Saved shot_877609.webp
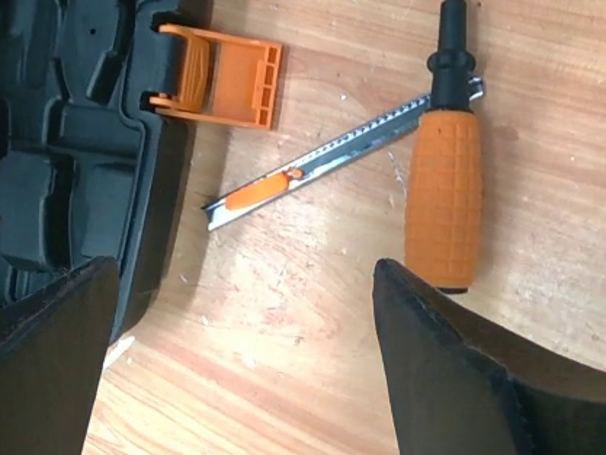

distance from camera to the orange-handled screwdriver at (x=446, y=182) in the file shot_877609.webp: 19.7 centimeters
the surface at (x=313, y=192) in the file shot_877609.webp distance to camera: 23.5 centimeters
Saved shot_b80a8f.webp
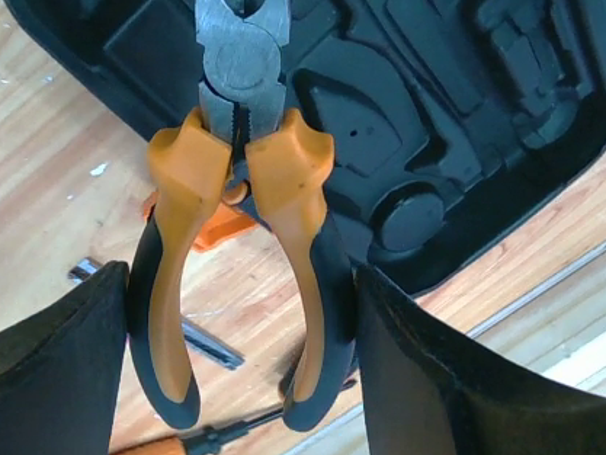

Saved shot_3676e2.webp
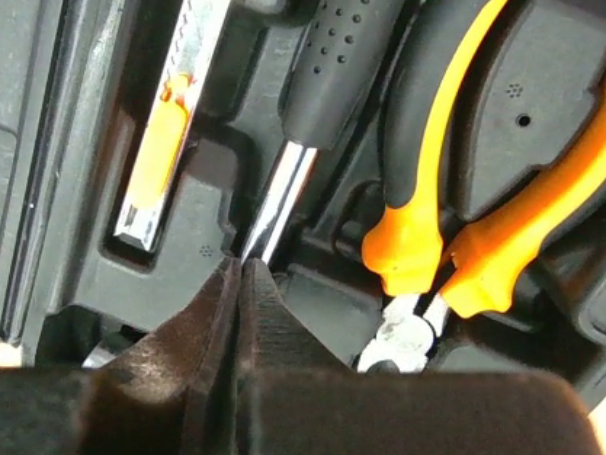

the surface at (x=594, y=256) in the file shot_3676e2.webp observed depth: 13.5 centimeters
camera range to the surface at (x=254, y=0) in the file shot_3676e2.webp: 13.0 centimeters
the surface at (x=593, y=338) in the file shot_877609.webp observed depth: 20.9 centimeters
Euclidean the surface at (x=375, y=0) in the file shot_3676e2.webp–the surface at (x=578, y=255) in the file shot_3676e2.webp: 7.6 centimeters
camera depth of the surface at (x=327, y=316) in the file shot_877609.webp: 23.6 centimeters
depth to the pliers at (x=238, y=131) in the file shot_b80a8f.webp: 11.1 centimeters
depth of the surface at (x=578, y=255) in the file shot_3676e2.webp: 13.8 centimeters
